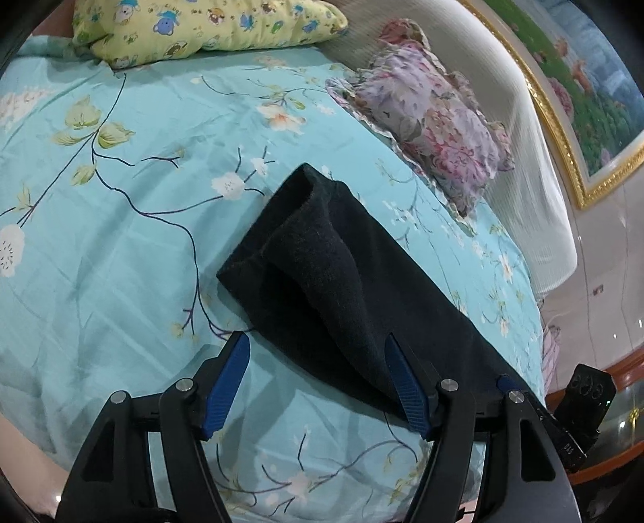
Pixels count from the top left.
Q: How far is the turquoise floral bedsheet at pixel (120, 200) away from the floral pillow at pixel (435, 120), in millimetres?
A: 507 mm.
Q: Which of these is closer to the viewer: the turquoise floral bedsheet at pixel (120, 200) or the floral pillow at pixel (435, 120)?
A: The turquoise floral bedsheet.
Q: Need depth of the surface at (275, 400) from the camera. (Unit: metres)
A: 0.130 m.
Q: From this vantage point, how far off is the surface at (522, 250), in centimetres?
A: 64.0 cm.
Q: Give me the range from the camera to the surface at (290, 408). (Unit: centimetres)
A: 13.3 cm.
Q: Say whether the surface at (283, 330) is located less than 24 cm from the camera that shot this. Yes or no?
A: Yes.
